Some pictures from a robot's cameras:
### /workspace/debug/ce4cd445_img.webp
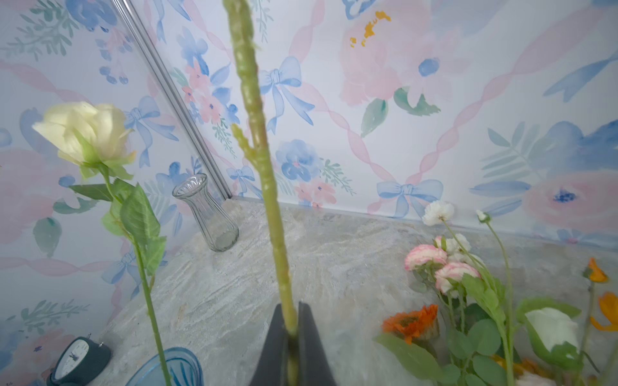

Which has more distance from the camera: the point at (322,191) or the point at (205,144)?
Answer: point at (205,144)
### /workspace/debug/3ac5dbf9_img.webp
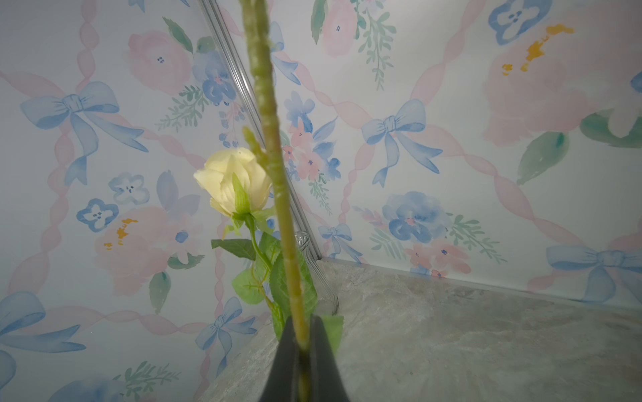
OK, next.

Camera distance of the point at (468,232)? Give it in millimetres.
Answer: 486
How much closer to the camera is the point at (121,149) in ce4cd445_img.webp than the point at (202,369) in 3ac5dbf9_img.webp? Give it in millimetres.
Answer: 366
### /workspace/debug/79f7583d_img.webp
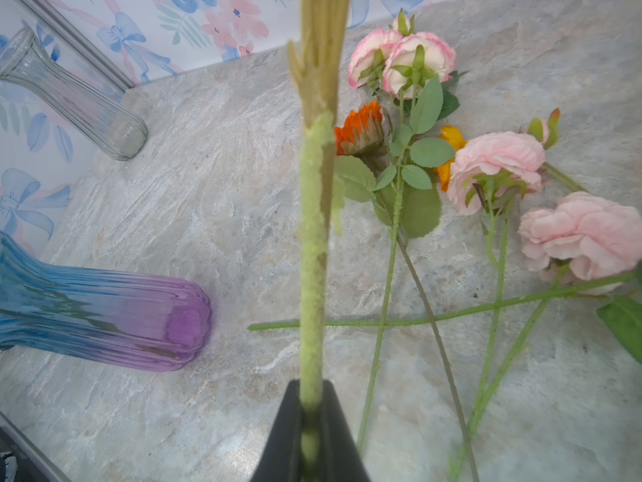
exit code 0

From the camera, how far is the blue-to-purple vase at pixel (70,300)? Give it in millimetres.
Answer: 224
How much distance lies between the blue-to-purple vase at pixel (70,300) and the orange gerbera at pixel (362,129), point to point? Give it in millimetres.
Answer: 315
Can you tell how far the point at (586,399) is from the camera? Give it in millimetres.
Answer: 207
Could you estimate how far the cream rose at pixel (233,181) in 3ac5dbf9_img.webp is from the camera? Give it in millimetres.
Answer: 194
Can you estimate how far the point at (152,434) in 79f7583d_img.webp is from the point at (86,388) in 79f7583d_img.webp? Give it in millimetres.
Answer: 159
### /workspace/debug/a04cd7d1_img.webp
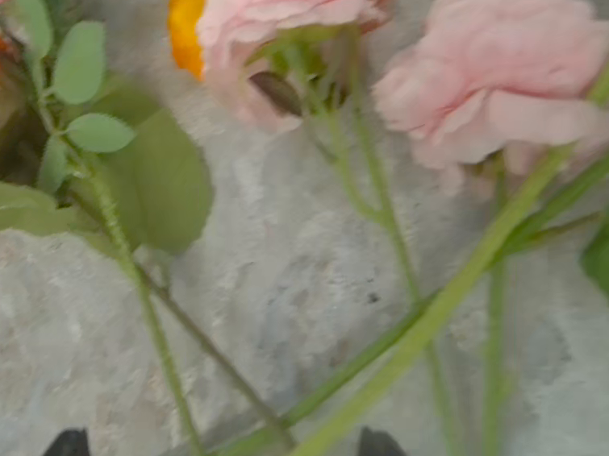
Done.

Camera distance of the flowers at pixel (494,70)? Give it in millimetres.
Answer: 174
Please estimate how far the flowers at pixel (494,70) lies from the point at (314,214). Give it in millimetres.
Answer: 93
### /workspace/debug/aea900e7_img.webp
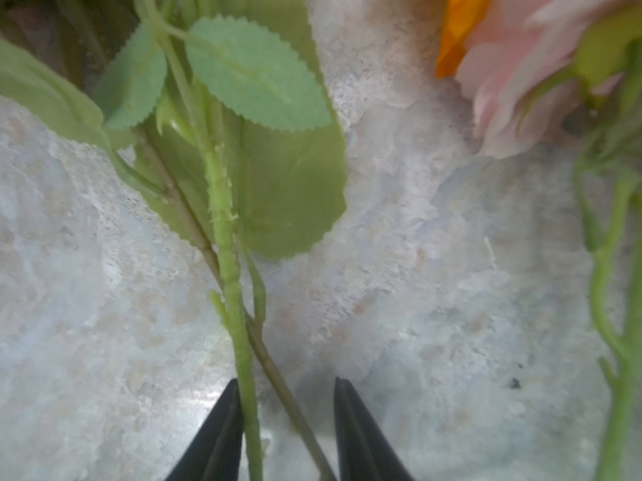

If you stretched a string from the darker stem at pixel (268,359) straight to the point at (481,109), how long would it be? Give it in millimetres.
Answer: 102
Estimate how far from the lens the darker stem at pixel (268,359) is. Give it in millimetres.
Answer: 100
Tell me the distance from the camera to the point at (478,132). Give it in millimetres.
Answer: 88
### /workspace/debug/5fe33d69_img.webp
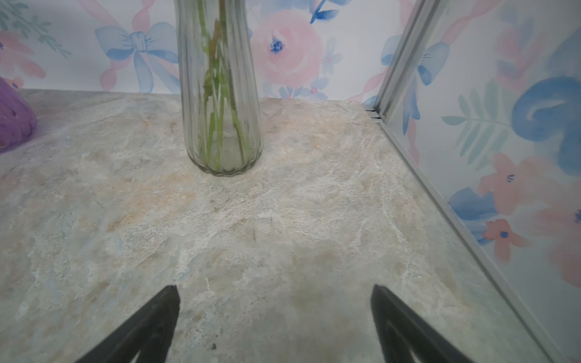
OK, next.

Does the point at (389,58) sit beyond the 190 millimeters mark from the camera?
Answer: yes
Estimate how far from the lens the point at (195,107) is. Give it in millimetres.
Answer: 222
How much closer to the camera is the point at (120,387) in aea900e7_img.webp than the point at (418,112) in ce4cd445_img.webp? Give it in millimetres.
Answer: 325
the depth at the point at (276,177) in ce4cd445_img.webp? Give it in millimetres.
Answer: 739
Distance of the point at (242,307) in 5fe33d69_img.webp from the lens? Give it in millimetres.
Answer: 173
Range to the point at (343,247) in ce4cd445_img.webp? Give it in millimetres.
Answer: 547
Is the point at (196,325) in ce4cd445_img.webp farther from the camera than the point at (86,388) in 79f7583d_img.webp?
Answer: yes
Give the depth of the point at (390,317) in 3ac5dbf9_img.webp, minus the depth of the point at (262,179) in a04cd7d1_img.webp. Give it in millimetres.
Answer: 269
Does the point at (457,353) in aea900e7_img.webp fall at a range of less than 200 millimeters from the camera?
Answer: yes
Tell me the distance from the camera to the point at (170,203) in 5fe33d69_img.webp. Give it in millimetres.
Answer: 237
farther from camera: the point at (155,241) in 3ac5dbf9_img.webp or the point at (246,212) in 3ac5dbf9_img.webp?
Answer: point at (155,241) in 3ac5dbf9_img.webp
